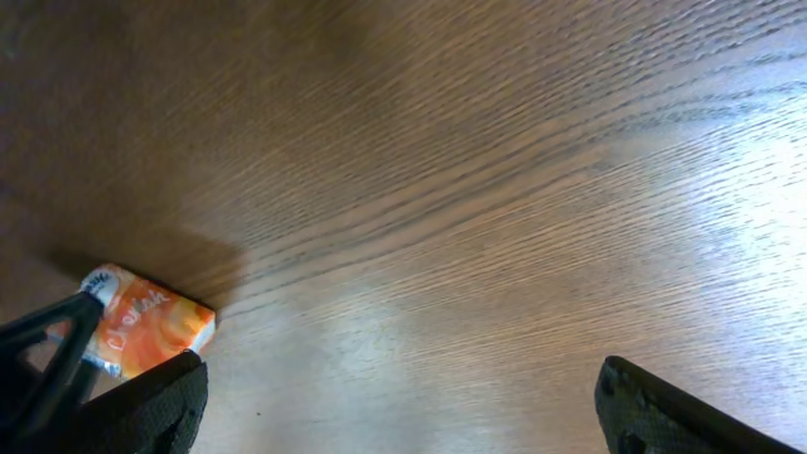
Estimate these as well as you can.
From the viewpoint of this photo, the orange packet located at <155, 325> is 23.4 centimetres away.
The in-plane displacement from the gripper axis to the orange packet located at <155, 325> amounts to 14.2 centimetres to the left and 7.9 centimetres down.
